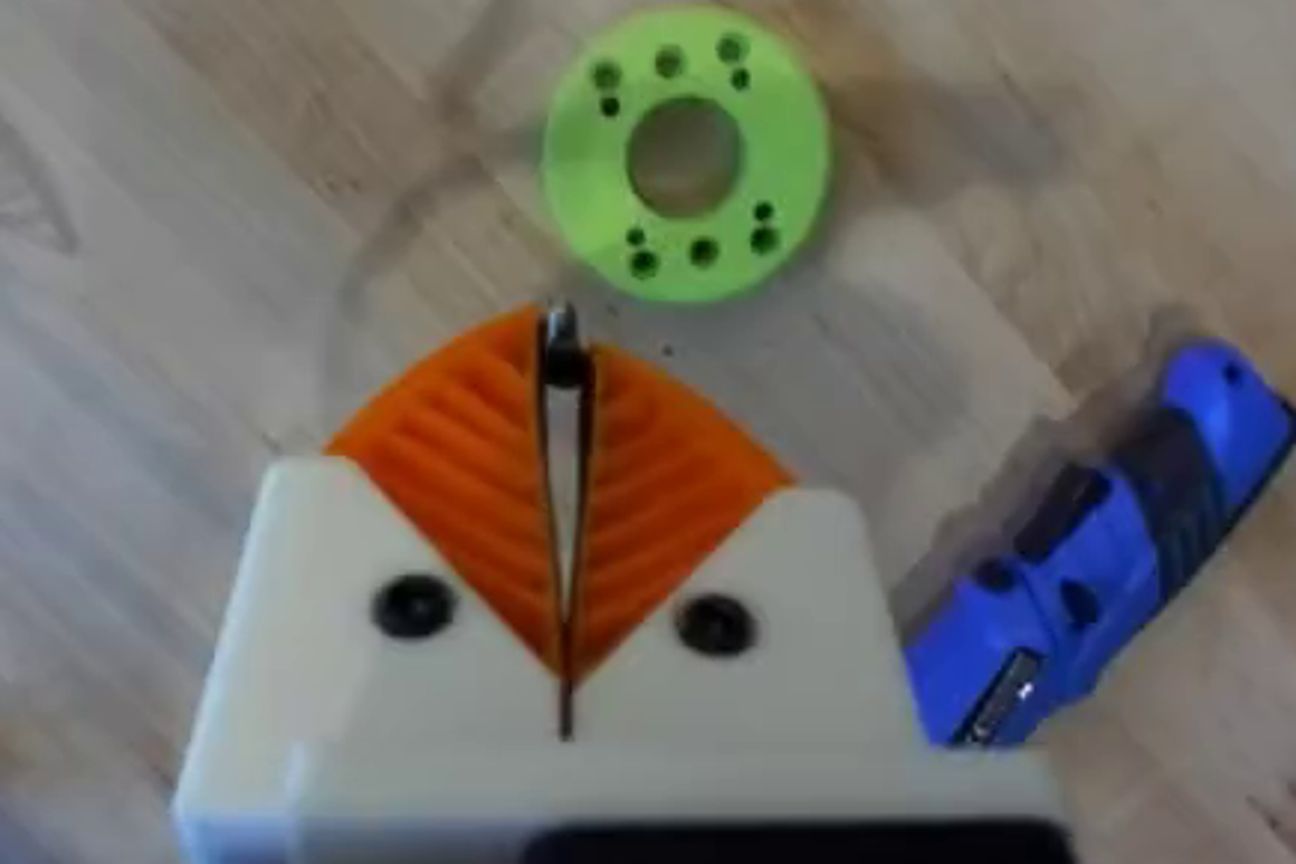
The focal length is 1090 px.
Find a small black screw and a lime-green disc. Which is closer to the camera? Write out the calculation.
Small black screw: pixel (415, 606), depth ≈ 13.9 cm
Lime-green disc: pixel (686, 55), depth ≈ 33.1 cm
Depths: 13.9 < 33.1
Closer to the camera: small black screw
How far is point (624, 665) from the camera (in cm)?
13.1
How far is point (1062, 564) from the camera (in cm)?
34.4
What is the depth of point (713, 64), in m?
0.331
